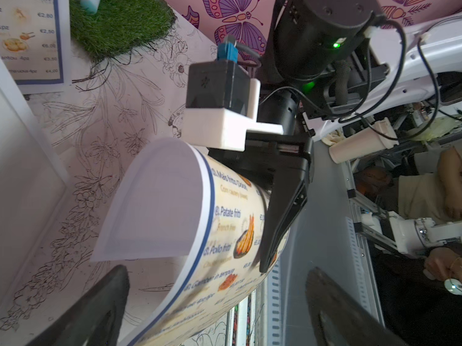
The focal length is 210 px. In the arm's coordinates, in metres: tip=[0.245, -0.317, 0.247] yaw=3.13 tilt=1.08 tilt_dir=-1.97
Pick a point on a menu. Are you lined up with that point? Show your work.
Menu: at (26, 24)
Spot straight below the gripper: (211, 278)
Offset right in the picture ≈ -0.158 m
Offset up in the picture ≈ 0.231 m
Picture right, in the arm's axes = (cos(yaw), sin(yaw)) = (cos(3.13), sin(3.13)) = (-1.000, 0.012)
Picture up, in the arm's axes = (-sin(yaw), cos(yaw)) = (-0.012, -1.000)
Move = offset right · picture right + offset up · picture up = -0.158 · (-1.000, 0.012) + 0.231 · (-0.012, -1.000) = (0.155, -0.233) m
Target = tip + move = (0.245, -0.317) + (0.155, -0.233) = (0.400, -0.550) m
Length of the move = √(0.155² + (-0.233)²) = 0.280 m
Lined up (within 0.02 m)? 0.280 ≥ 0.02, so no
